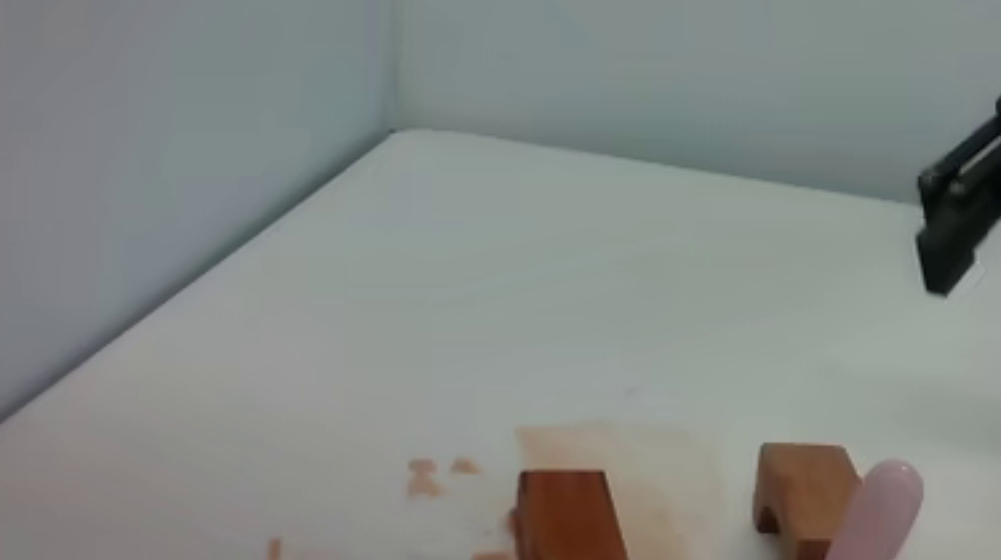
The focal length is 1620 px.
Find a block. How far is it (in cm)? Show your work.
Pixel: (569, 548)
Opposite edges: (516, 542), (623, 542)
Size in pixels = 623 - 516 = 107 px
Real size ≈ 3.4 cm
Distance from the camera = focal length · real size / size in pixels = 1620 · 3.4 / 107 = 51.5 cm
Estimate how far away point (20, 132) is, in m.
0.570
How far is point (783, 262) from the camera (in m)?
0.788
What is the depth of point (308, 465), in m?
0.573
